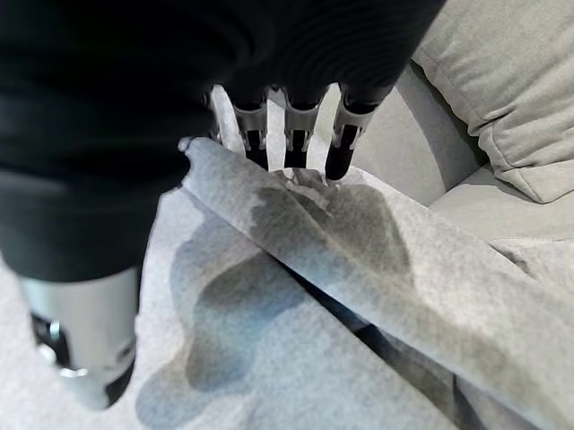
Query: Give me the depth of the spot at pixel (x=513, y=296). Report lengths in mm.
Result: 110
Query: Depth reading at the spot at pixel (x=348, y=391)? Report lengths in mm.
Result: 89
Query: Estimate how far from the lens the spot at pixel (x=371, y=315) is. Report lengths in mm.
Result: 105
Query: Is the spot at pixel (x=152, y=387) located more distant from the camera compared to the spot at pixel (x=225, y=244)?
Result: No.
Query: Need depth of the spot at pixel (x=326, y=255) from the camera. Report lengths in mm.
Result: 113
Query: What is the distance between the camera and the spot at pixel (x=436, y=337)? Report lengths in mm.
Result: 101
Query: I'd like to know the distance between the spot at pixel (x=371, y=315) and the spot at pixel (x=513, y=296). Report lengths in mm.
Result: 58
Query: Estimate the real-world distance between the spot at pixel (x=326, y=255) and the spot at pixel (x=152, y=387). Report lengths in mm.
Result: 77
